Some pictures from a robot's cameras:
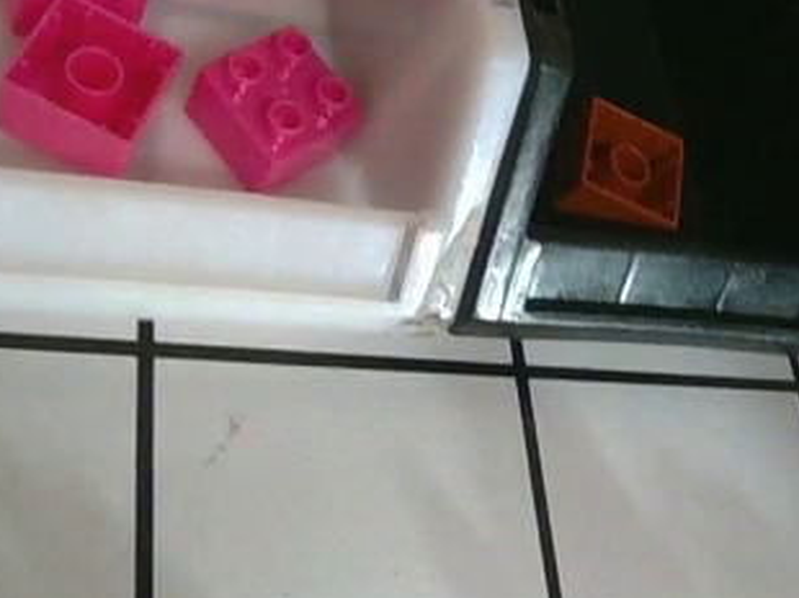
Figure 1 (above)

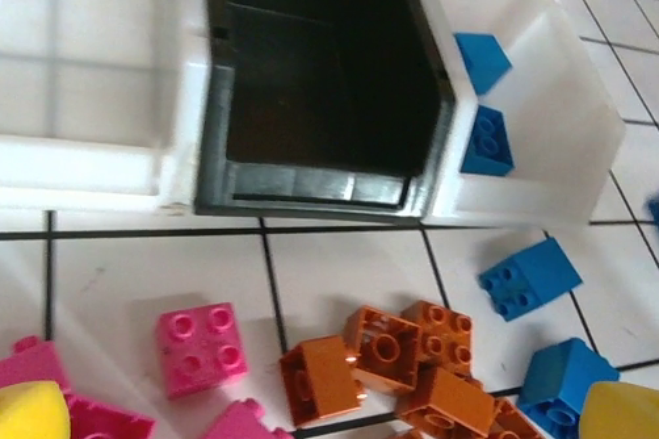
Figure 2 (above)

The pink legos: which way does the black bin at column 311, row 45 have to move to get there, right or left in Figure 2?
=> left
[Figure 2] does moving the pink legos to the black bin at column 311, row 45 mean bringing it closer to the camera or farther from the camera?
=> farther
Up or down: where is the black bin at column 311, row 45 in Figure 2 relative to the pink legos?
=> up
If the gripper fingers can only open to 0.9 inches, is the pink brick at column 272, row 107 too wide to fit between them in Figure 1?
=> yes
